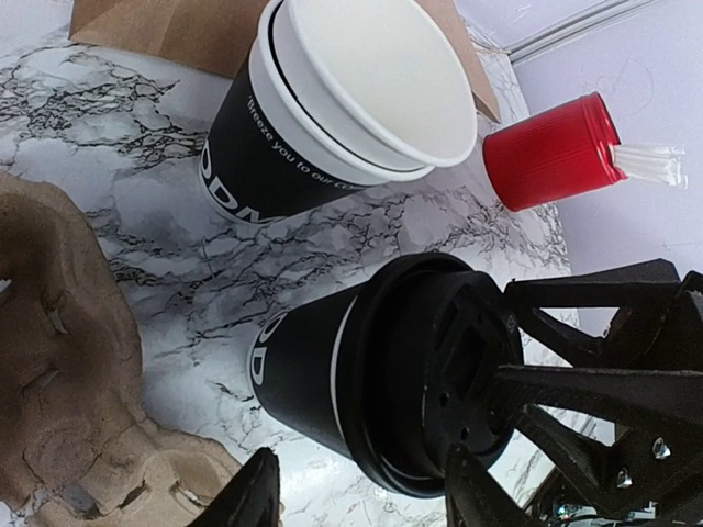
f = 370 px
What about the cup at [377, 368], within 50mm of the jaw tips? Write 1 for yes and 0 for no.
1
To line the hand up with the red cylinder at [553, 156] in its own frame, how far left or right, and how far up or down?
right by 0.21m / up by 0.05m
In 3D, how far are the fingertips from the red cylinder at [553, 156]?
0.38m
